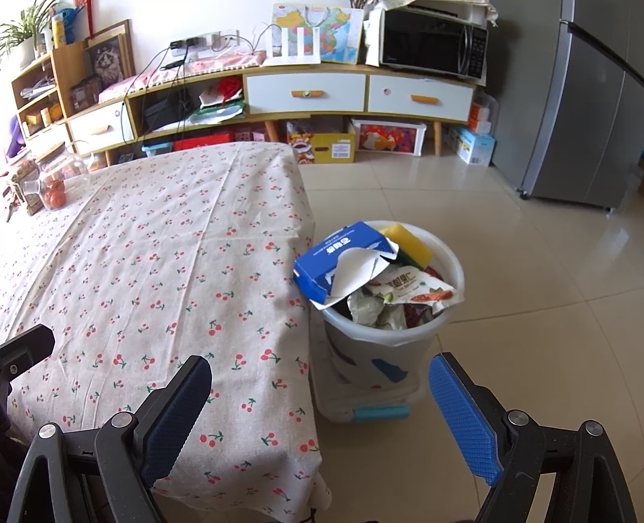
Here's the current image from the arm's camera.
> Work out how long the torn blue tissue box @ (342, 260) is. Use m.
0.104
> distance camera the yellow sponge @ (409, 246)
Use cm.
32.3
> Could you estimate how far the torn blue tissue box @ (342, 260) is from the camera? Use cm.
29.1
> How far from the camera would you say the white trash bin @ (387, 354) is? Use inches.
12.6
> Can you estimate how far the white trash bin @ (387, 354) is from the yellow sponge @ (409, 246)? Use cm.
12.8
